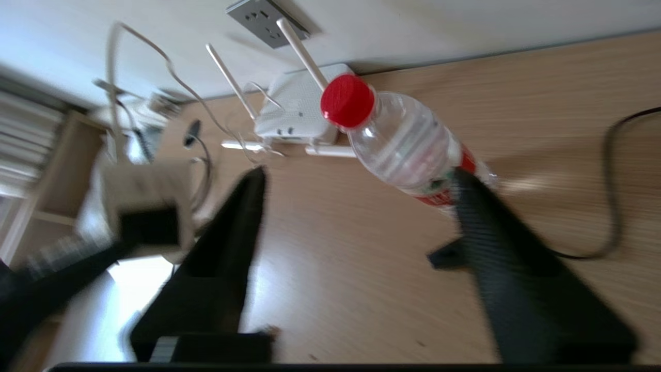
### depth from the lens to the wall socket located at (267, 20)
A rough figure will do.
around 458mm

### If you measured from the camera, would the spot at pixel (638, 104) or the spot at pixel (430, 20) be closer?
the spot at pixel (638, 104)

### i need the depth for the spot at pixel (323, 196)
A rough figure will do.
around 493mm

